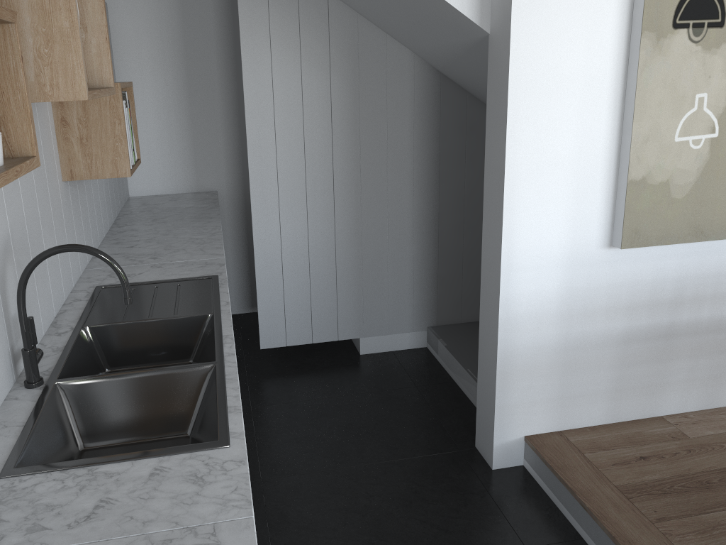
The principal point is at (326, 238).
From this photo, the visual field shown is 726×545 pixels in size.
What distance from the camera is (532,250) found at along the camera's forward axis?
241 cm

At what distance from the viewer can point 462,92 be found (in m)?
3.45

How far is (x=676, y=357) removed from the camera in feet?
8.74

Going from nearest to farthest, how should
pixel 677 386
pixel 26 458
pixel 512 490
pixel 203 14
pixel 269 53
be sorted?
pixel 26 458, pixel 512 490, pixel 677 386, pixel 269 53, pixel 203 14

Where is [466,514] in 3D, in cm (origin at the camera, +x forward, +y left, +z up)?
(237, -53, -104)

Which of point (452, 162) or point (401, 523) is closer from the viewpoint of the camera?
point (401, 523)

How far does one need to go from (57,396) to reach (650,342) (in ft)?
7.48

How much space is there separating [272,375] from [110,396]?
1939 mm

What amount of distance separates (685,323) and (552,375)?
0.62 metres

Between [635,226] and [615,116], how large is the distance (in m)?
0.43

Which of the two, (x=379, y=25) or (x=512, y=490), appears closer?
(x=512, y=490)

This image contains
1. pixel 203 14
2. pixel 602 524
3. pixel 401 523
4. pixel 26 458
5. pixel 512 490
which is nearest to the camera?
pixel 26 458

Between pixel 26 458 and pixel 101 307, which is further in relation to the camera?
pixel 101 307

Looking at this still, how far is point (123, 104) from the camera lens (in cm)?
229

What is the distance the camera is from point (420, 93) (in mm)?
3400

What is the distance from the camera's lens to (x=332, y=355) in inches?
147

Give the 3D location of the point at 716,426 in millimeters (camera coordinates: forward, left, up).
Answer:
(2632, -1639, -789)

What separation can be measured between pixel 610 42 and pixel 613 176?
1.61ft

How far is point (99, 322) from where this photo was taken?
2.00 meters

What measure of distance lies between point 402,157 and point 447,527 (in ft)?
6.26

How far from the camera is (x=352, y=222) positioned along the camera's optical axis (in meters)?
3.51

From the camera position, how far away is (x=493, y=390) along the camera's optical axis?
8.37 ft

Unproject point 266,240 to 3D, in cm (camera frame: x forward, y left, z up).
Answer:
(345, 33, -1)
